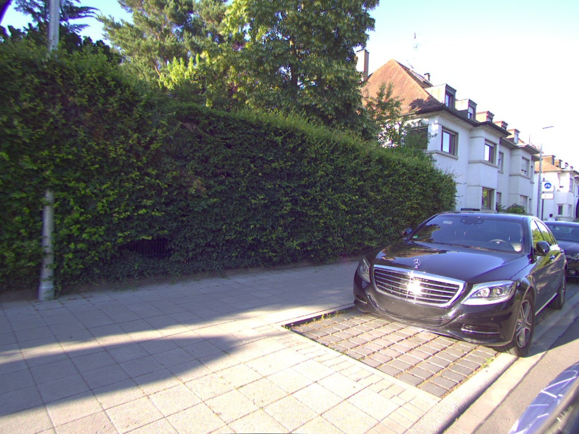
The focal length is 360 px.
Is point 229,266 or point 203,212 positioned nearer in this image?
point 203,212

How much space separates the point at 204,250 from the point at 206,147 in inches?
68.9

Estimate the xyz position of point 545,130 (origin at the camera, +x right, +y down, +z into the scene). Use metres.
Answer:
(16.35, -5.35, 24.21)

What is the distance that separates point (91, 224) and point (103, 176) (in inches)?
26.1

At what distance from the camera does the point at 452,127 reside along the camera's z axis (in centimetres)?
2159

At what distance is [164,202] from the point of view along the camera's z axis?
577 centimetres

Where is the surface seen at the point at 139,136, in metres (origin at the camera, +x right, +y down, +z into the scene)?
(-2.22, -1.15, 5.15)

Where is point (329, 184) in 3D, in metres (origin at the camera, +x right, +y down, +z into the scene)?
(0.90, -0.71, 8.29)

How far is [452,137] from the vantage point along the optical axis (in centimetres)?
2218

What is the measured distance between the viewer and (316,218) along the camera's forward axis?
25.7 ft

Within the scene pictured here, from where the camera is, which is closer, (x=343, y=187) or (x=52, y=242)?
(x=52, y=242)

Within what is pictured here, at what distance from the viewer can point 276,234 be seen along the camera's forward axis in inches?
289

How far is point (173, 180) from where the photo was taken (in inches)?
223

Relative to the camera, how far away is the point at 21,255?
13.9 feet

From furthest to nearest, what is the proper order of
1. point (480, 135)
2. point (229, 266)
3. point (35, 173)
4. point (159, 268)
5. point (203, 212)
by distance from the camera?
1. point (480, 135)
2. point (229, 266)
3. point (203, 212)
4. point (159, 268)
5. point (35, 173)

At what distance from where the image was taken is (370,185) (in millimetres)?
9589

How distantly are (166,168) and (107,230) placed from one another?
4.22 feet

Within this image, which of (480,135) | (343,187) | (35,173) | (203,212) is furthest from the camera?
(480,135)

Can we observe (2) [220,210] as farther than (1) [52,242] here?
Yes

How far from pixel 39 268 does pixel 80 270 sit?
487 mm

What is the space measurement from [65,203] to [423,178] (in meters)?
9.93

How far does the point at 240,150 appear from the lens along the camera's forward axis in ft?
21.0

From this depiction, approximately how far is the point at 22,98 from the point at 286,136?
14.5 ft
